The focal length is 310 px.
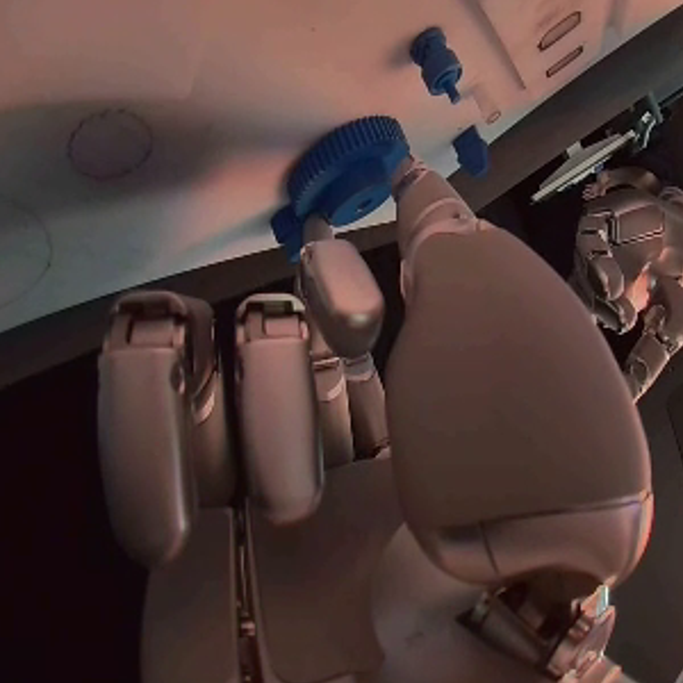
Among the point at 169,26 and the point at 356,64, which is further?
the point at 356,64

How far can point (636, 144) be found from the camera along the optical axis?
0.793 metres

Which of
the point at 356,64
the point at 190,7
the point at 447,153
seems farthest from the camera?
the point at 447,153

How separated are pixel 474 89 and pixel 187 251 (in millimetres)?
153

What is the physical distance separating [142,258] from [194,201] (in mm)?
37

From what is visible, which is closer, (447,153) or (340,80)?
(340,80)

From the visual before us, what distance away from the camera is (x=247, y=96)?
73mm

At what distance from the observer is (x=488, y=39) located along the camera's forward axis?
85mm

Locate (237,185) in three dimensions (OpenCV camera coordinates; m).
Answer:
(-0.042, -0.047, 0.112)

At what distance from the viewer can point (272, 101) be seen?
80 mm

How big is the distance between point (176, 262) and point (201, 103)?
0.087 metres

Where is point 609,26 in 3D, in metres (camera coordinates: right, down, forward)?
(0.134, -0.128, 0.080)

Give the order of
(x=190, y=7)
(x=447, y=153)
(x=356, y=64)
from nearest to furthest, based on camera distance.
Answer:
(x=190, y=7), (x=356, y=64), (x=447, y=153)

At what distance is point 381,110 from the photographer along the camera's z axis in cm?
10.8

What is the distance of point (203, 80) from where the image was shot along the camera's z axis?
2.42 inches

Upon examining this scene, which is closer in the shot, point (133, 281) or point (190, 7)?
point (190, 7)

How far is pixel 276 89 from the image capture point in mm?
76

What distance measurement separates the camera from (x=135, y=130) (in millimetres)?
63

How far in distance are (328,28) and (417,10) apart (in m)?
0.029

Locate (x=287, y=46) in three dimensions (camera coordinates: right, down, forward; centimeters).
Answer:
(-1.7, -5.9, 6.4)

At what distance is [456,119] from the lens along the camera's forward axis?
0.142 metres

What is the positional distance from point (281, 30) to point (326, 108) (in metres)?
0.038

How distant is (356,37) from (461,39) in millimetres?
46
